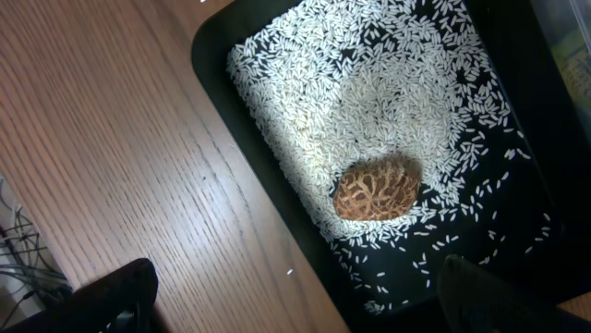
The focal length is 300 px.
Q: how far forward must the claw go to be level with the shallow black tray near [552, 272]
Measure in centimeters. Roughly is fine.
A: About 10cm.
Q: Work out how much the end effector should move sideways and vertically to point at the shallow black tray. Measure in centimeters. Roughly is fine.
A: Right: 19cm; down: 10cm.
